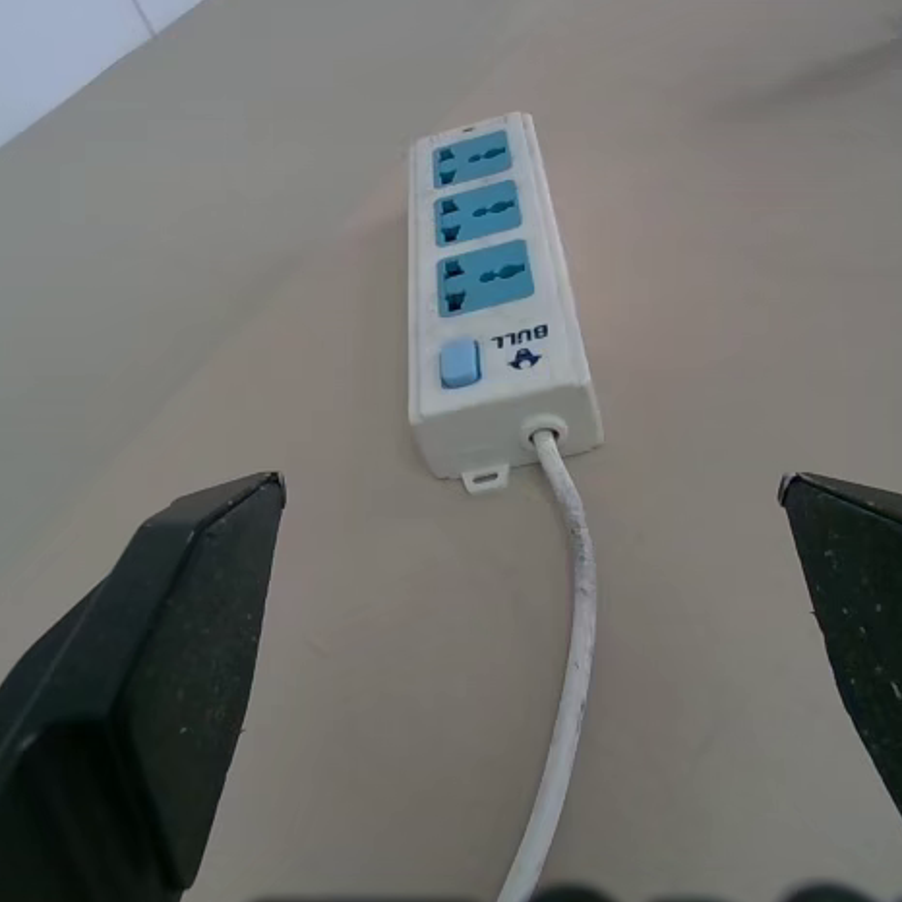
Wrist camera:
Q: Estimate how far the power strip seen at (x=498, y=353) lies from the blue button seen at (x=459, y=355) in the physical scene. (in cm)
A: They're about 1.2 centimetres apart.
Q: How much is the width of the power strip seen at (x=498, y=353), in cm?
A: I'd estimate 5.2 centimetres.
